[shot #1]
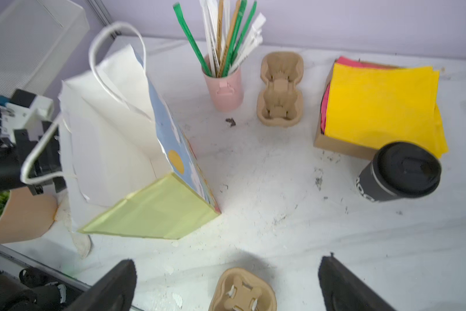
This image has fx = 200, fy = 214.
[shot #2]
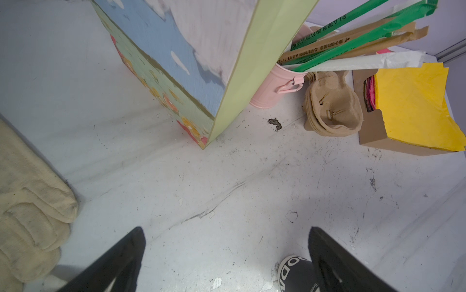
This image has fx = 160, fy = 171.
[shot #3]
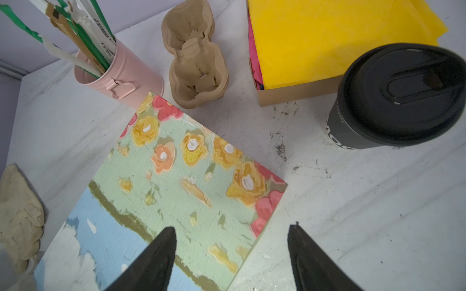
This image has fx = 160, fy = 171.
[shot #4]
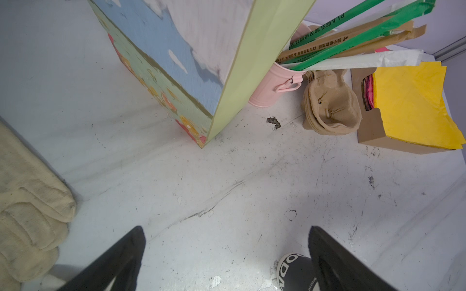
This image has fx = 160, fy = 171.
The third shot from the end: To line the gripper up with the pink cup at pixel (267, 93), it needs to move 7.1 cm right.
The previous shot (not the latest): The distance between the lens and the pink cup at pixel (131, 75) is 28.5 cm.
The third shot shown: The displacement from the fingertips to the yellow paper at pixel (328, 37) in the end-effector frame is 14.6 cm right, 10.6 cm up and 21.4 cm forward.
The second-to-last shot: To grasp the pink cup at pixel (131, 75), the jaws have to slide left.
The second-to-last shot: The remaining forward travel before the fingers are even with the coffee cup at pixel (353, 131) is 8.6 cm.
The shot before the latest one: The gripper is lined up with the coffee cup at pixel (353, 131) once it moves 12.4 cm right and 2.2 cm up.
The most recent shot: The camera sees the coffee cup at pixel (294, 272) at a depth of 24.1 cm.
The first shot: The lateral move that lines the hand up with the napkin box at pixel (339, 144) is 25.2 cm right.
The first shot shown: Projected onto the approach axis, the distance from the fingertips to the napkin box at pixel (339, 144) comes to 32.6 cm.
